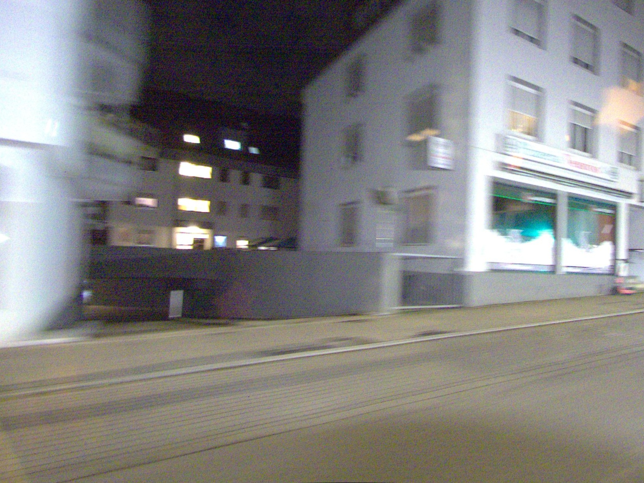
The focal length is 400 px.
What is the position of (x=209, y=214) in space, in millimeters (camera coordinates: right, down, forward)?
(-9359, -2195, 33912)

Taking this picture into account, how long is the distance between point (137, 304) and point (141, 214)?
722 cm

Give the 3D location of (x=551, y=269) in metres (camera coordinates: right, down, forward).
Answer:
(7.30, 0.85, 12.14)

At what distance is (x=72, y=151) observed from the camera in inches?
336

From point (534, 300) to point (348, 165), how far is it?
8.64 meters

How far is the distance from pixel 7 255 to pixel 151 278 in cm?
2322

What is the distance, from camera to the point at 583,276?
41.8 feet

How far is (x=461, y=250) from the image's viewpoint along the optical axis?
34.5ft

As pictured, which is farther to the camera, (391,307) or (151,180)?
(151,180)

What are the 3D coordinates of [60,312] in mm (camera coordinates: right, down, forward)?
(-7144, 1879, 11430)

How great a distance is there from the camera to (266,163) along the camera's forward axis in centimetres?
3626

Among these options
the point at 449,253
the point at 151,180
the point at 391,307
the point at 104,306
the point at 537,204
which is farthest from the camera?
the point at 151,180

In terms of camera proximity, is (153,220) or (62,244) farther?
(153,220)

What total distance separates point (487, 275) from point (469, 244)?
1.10 m

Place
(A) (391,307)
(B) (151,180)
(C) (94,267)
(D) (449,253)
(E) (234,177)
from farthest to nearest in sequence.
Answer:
(E) (234,177) > (B) (151,180) > (C) (94,267) > (D) (449,253) > (A) (391,307)

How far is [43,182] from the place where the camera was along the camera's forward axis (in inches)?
309

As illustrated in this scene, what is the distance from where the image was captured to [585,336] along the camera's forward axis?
23.0 feet

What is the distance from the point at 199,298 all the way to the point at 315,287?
16127 mm

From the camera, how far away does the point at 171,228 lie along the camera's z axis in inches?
1285

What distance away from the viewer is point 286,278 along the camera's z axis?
14.7 m

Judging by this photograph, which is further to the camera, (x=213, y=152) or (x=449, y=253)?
(x=213, y=152)

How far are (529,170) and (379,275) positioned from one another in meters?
5.79

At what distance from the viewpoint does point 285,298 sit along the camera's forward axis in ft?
47.7
